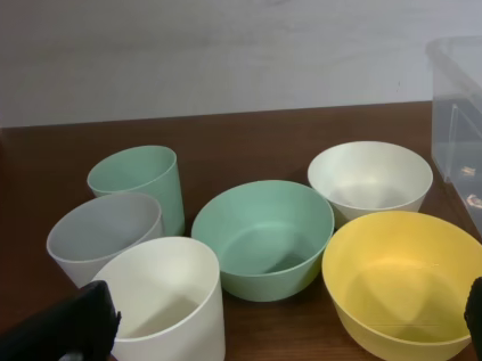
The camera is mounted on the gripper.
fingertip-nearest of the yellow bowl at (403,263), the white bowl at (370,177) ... yellow bowl
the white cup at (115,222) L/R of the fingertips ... left
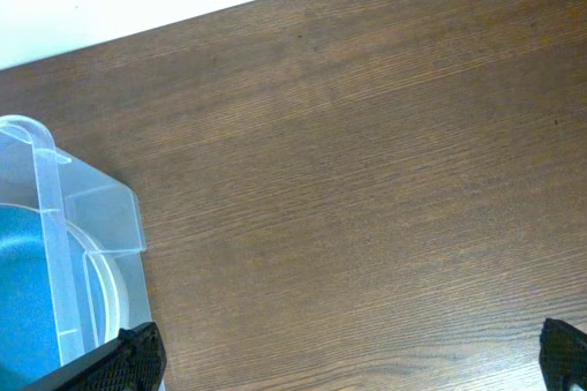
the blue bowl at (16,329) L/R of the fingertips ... left
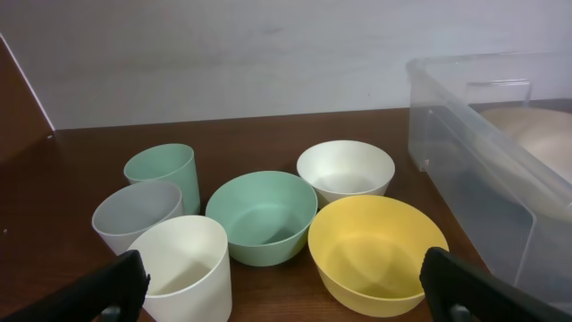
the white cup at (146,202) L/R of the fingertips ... left
